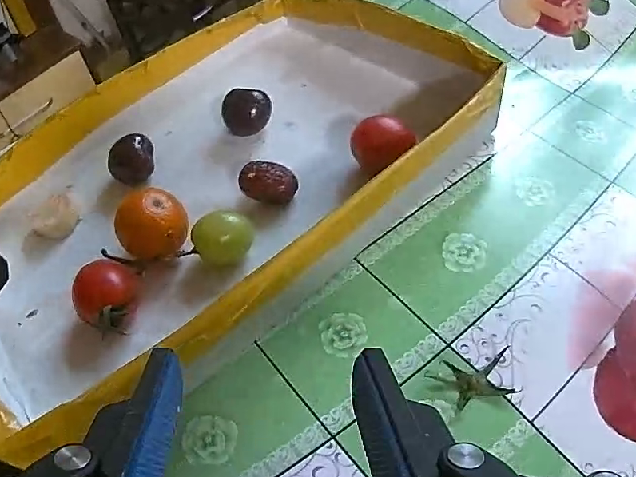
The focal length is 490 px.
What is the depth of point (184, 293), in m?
0.228
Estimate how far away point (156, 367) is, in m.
0.106
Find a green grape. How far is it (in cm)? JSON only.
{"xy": [221, 235], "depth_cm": 22.1}
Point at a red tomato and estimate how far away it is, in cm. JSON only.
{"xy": [381, 137], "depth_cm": 23.2}
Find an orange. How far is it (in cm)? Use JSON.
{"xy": [150, 224], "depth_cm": 22.5}
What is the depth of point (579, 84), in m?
0.268
